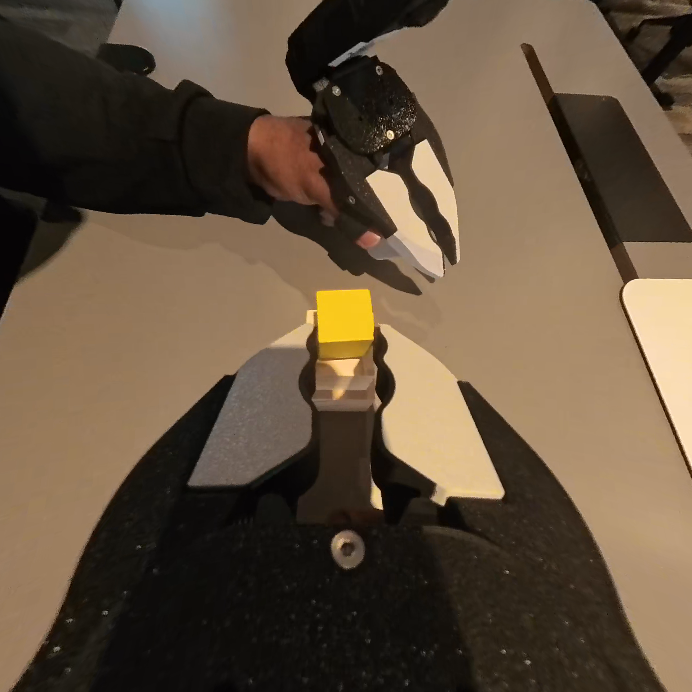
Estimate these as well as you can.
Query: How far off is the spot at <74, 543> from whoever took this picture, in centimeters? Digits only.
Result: 19.3
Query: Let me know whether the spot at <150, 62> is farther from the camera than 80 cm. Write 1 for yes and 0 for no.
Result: 0
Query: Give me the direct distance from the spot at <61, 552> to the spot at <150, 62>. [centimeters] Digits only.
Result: 51.7
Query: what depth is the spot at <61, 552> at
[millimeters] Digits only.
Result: 191
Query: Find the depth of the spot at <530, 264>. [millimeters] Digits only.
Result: 303
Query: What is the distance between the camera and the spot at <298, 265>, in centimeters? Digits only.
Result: 28.2
